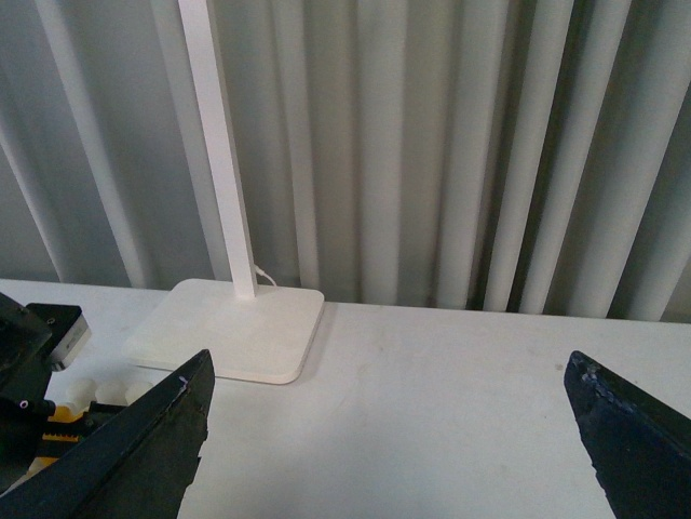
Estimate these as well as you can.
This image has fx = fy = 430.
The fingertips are 27 centimeters off the work surface.
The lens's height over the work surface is 34 centimeters.
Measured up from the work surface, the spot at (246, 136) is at 21 centimeters.
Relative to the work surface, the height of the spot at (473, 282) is 2 centimeters.
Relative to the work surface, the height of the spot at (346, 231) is 9 centimeters.
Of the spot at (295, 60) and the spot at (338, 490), the spot at (338, 490) is lower.
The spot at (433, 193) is 15 centimeters above the work surface.
